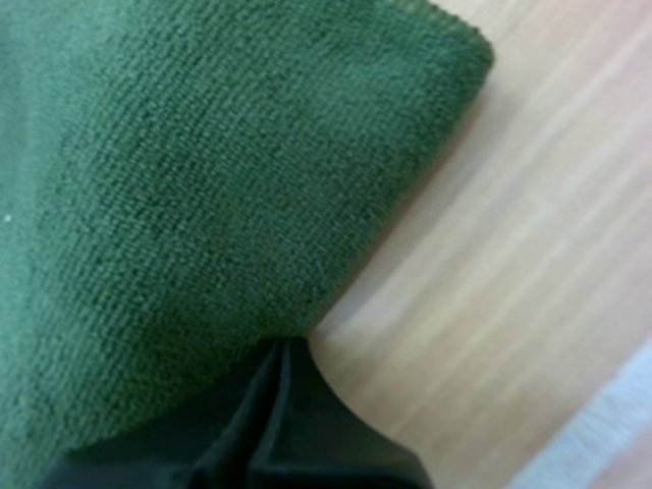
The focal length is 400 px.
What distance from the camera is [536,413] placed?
10.3 centimetres

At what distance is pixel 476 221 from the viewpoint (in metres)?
0.113

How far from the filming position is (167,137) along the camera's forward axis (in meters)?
0.089

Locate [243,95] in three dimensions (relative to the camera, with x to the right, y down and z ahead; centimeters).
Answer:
(-2.0, -3.6, 9.2)

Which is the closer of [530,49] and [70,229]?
[70,229]

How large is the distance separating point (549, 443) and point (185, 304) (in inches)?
3.90

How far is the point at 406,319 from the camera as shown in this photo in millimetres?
116

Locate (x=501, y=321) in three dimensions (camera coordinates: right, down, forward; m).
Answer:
(0.047, 0.020, 0.108)

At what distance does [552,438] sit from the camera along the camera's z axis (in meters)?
0.101

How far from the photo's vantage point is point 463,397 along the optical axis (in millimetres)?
109

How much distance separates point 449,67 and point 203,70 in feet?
0.191

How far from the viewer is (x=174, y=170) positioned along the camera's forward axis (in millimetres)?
91

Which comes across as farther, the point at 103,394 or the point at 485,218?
the point at 485,218

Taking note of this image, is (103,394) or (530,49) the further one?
(530,49)

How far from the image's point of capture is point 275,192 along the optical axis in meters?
0.098

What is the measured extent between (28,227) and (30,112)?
3.3 cm

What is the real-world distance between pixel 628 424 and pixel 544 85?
0.303ft
